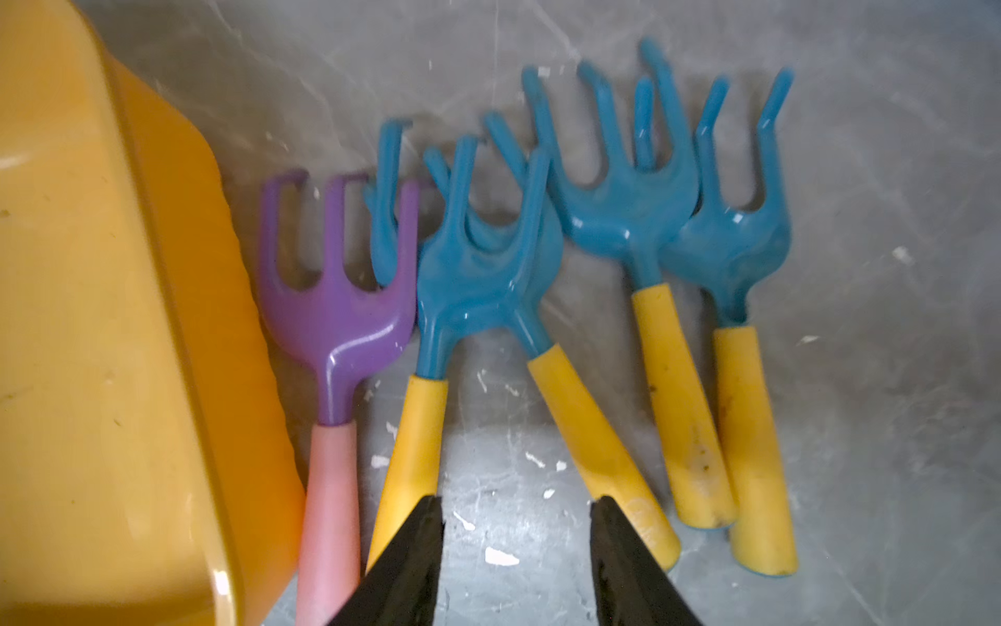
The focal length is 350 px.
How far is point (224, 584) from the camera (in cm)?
10.0
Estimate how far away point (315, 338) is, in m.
0.149
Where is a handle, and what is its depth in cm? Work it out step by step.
Location: (610, 472)
Edge pixels: (581, 475), (625, 449)
Apparent span = √((625 − 581)² + (475 − 449)²) = 51 px
Real span ≈ 2.2 cm
Distance from the camera = focal length × real span / apparent span = 350 × 2.2 / 51 = 15.1 cm
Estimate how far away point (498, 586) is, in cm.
16.8
